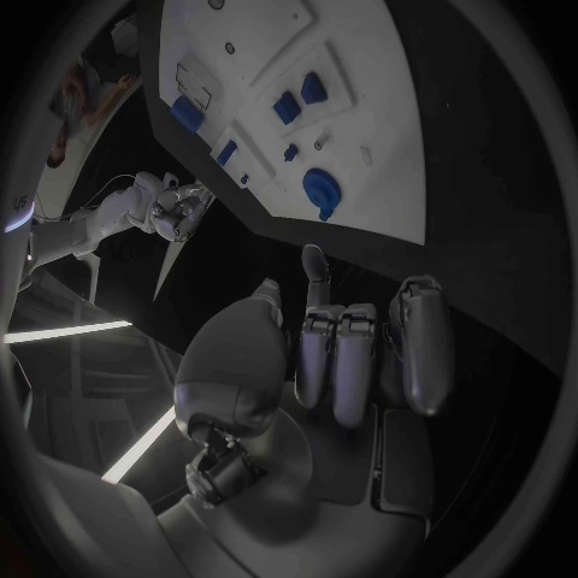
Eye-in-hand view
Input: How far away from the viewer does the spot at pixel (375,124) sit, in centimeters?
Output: Approximately 11 centimeters.
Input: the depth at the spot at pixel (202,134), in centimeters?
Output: 27 centimeters or so.
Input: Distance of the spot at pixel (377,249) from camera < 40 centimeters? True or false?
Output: true
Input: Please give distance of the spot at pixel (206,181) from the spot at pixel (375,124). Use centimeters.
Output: 65 centimeters or so.
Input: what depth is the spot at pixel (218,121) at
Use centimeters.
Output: 21 centimeters, roughly.
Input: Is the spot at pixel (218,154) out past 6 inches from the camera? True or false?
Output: true
